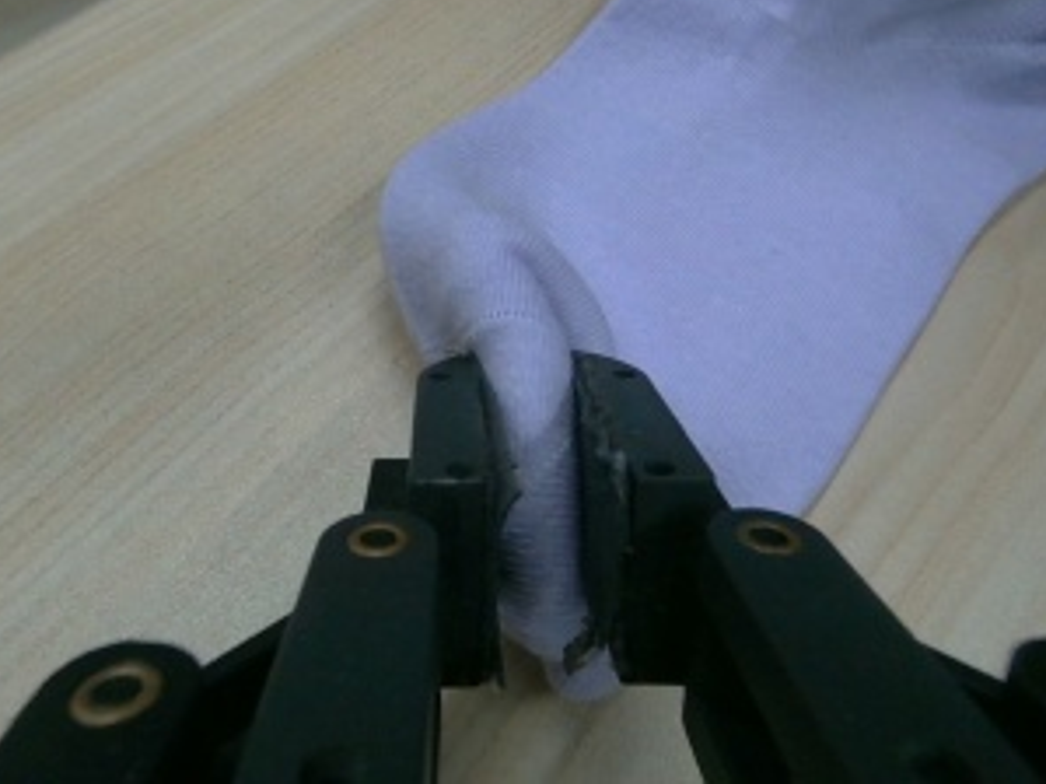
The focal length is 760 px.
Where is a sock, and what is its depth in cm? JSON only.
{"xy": [704, 215], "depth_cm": 12.6}
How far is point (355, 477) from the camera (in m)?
0.11
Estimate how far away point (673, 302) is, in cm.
11.5
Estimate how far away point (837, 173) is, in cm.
13.4
